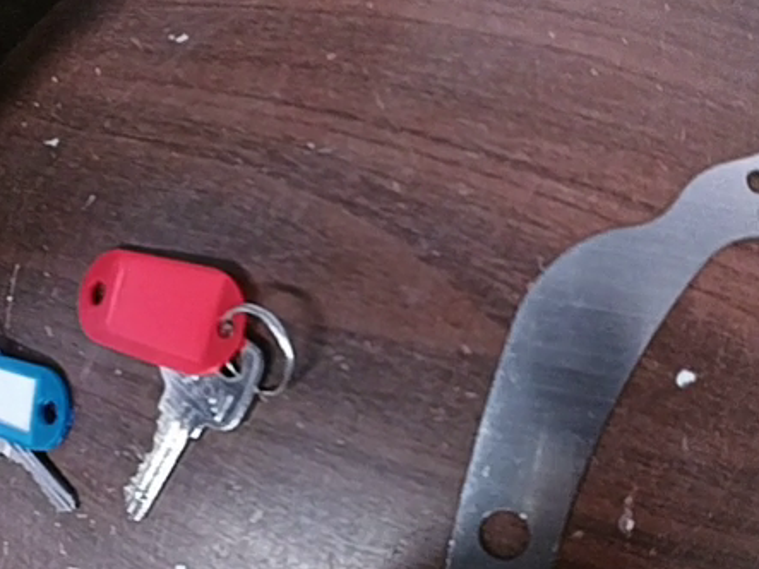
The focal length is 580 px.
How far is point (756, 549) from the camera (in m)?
0.079
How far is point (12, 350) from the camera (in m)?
0.143
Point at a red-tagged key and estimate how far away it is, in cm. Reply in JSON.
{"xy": [153, 307], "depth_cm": 11.8}
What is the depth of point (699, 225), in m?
0.083
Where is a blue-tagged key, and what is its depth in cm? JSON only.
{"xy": [12, 401], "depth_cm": 13.4}
